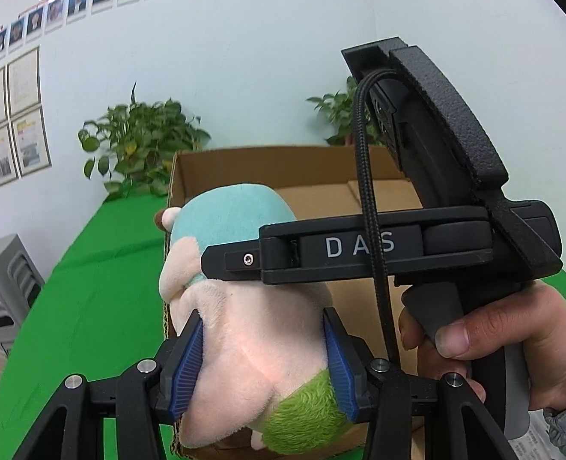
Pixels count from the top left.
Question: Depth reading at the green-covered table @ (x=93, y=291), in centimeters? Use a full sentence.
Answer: The camera sees the green-covered table @ (x=93, y=291) at a depth of 41.1 centimetres.

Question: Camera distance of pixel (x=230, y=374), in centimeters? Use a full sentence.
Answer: Measured from the camera, pixel (x=230, y=374) is 8.5 centimetres away.

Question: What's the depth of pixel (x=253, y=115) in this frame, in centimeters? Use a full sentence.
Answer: The camera's distance to pixel (x=253, y=115) comes out to 99.4 centimetres.

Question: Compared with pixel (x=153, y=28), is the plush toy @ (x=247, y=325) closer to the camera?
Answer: Yes

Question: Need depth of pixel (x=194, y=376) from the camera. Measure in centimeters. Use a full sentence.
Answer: Pixel (x=194, y=376) appears at a camera distance of 8.2 centimetres.

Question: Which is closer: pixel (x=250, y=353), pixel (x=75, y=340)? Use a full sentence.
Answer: Between pixel (x=75, y=340) and pixel (x=250, y=353), the nearer to the camera turns out to be pixel (x=250, y=353).

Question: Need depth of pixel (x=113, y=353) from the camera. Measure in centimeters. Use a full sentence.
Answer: The range from the camera to pixel (x=113, y=353) is 30.1 centimetres.

